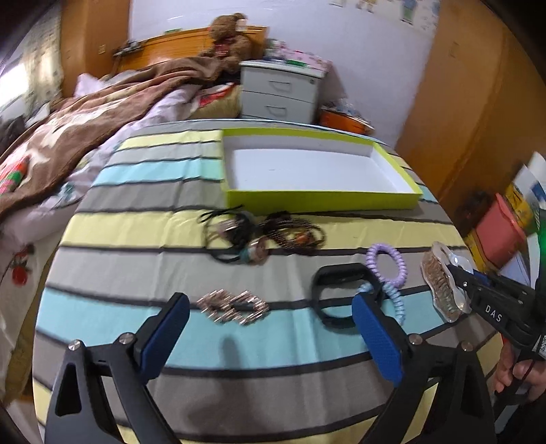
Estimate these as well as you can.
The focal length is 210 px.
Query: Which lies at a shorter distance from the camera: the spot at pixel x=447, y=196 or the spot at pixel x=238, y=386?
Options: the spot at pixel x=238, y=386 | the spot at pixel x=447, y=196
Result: the spot at pixel x=238, y=386
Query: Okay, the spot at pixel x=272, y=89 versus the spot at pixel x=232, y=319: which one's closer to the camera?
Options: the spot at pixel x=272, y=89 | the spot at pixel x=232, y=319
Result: the spot at pixel x=232, y=319
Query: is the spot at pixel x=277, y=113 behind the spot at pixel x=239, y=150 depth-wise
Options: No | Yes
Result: Yes
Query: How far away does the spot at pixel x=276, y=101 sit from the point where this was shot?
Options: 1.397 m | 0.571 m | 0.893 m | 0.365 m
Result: 0.893 m
